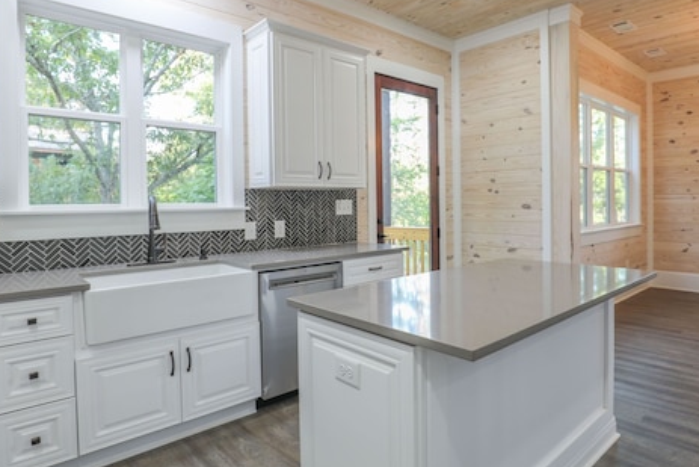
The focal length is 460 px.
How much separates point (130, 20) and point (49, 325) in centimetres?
175

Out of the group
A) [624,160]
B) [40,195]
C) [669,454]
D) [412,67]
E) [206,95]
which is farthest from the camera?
[624,160]

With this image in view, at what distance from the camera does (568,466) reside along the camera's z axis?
6.57 ft

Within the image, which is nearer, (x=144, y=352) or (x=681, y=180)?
(x=144, y=352)

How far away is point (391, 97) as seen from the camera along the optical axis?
4.18 m

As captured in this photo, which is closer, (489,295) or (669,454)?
(489,295)

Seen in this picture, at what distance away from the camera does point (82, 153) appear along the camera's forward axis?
9.16ft

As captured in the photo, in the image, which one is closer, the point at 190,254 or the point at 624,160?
the point at 190,254

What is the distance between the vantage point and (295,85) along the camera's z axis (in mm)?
3149

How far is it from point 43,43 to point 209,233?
1.39 m

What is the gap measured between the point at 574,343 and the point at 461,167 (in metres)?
2.88

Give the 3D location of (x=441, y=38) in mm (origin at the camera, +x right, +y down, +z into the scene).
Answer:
(941, -1974, 4502)

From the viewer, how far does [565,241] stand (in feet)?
12.8

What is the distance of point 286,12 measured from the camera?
341 cm

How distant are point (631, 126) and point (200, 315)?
5.67m

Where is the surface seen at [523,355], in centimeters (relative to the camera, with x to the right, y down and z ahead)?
(67, 47, 176)

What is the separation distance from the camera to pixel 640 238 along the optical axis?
229 inches

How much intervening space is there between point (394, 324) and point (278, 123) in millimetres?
2051

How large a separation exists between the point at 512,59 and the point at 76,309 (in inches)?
153

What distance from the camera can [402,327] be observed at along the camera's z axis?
1.38m

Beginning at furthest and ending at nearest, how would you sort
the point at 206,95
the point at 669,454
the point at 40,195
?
the point at 206,95 → the point at 40,195 → the point at 669,454

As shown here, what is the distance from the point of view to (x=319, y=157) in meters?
3.32

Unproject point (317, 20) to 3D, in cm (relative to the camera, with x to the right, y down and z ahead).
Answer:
(-24, -169, 359)
